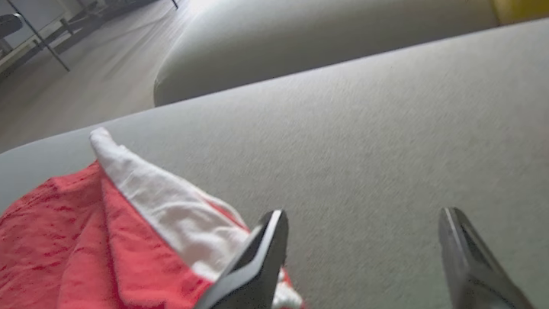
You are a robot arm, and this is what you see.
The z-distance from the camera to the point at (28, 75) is 239.6 centimetres.
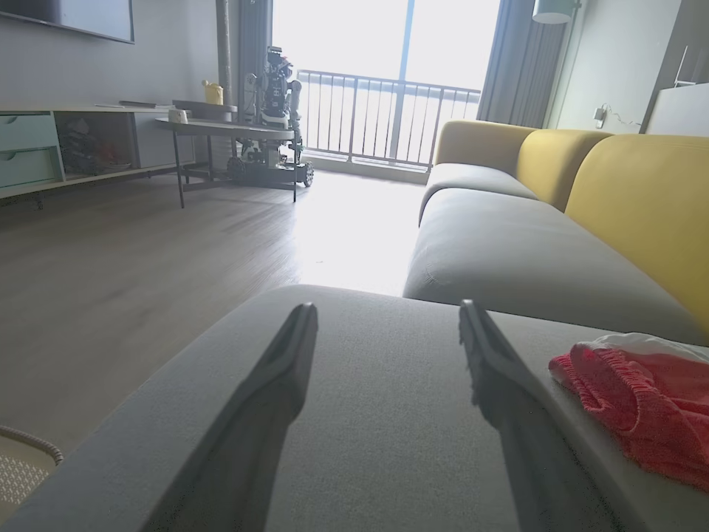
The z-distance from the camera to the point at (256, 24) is 302.0 centimetres.
